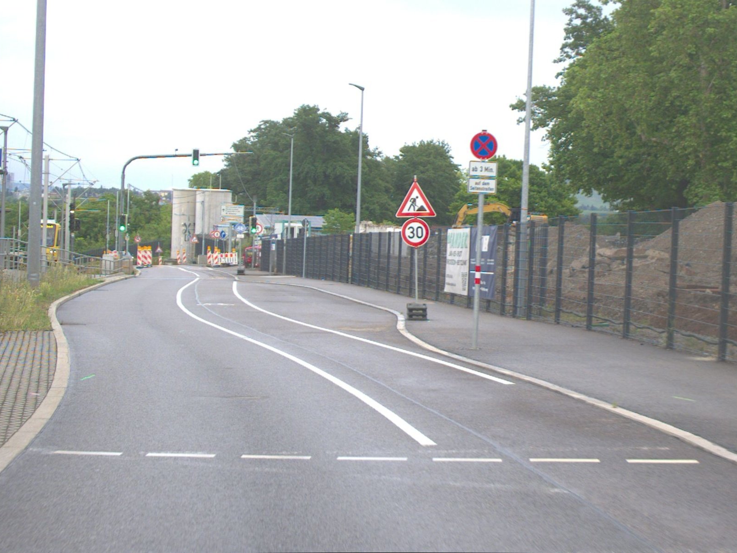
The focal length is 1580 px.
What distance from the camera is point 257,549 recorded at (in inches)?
317

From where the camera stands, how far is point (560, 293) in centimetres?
3224

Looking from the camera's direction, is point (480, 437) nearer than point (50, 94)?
Yes

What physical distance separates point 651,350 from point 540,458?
39.0 feet

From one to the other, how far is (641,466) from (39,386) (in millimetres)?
7632

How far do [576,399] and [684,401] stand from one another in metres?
1.11

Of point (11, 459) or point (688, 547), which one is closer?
point (688, 547)

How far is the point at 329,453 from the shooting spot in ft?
38.6

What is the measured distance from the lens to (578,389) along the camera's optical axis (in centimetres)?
1649

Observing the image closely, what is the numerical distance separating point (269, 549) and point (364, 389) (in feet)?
29.6

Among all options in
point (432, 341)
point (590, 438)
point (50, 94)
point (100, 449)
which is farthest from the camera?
point (50, 94)

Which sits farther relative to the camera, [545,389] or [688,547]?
[545,389]

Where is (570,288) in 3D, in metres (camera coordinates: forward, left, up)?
(30.84, -3.95, -0.23)

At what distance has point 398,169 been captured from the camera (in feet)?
108

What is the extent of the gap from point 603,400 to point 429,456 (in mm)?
4105

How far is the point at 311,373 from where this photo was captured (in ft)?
62.0

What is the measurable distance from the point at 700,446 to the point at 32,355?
36.4 ft

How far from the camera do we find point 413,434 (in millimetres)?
12859

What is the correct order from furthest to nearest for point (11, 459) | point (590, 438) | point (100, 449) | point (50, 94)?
point (50, 94)
point (590, 438)
point (100, 449)
point (11, 459)

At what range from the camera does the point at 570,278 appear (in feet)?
101

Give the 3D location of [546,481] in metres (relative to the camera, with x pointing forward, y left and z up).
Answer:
(10.44, -1.18, -1.35)

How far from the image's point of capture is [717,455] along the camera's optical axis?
11.6m

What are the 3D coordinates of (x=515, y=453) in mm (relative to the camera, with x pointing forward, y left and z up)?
(11892, -1110, -1324)
